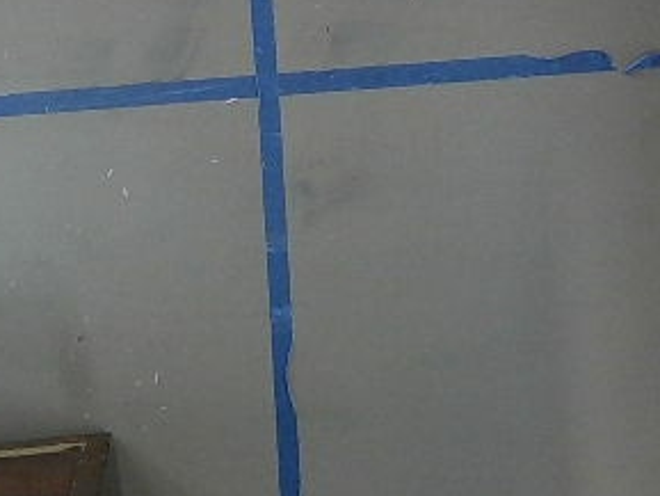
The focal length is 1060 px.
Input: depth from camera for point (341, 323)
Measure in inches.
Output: roughly 19.4 inches
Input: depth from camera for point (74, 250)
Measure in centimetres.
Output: roughly 47.1 centimetres
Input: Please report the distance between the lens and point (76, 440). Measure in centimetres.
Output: roughly 47.9 centimetres
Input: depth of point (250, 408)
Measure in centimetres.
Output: roughly 49.4 centimetres
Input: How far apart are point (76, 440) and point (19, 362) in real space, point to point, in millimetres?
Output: roughly 44 millimetres
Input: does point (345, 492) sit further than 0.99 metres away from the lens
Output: no
